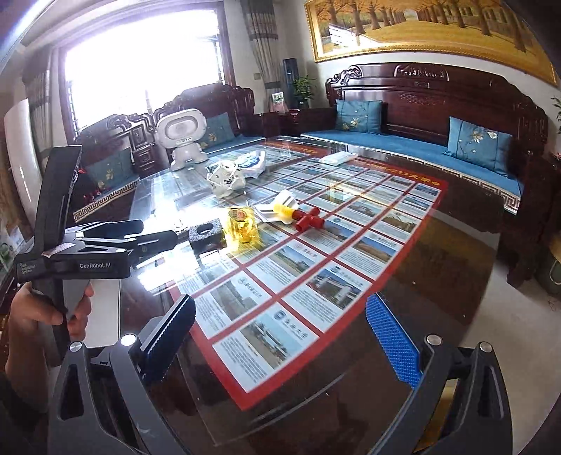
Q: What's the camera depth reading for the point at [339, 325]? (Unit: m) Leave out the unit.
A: 0.219
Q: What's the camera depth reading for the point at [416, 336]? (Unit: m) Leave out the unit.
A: 0.066
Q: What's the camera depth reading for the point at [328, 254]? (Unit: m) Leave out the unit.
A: 0.321
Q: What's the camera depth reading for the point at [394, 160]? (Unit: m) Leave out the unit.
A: 0.693
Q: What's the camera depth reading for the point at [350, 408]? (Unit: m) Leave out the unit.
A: 0.139
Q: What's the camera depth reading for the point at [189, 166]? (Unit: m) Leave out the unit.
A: 1.007
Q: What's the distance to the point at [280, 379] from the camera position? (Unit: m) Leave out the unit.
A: 0.176
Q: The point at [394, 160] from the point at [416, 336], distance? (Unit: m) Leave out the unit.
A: 0.803
